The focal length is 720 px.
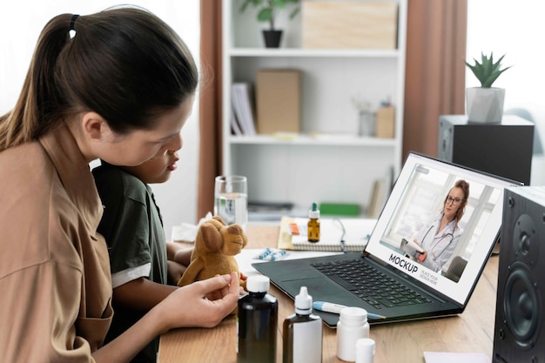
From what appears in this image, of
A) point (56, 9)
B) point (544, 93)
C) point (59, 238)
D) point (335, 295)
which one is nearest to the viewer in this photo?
point (59, 238)

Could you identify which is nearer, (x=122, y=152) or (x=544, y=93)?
(x=122, y=152)

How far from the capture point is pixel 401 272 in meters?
1.51

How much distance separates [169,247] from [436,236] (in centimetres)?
61

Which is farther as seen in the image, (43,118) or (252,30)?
(252,30)

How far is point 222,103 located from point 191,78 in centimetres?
214

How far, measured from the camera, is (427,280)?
1419 mm

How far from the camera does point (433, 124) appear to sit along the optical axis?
10.6 ft

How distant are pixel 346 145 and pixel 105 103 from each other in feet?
8.09

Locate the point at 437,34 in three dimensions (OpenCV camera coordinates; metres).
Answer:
(0.72, -0.65, 3.17)

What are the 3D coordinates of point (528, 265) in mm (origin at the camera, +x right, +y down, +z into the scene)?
(357, 117, 1005)

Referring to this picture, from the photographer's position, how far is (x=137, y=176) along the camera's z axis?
140 cm

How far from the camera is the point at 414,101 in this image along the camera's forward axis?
3.30 m

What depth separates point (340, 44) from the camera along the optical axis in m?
3.17

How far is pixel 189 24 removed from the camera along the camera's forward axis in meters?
3.31

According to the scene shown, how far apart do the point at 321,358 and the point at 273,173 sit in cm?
246

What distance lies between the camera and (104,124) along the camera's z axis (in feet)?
3.65

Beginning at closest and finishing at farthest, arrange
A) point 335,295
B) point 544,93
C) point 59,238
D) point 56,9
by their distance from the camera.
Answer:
point 59,238, point 335,295, point 56,9, point 544,93

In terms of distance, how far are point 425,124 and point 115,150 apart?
2.35 m

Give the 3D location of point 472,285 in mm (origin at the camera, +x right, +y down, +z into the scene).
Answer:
(364, 189, 1317)

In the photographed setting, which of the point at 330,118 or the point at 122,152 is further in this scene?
the point at 330,118

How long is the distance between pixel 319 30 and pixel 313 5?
11cm

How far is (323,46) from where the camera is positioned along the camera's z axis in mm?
3174
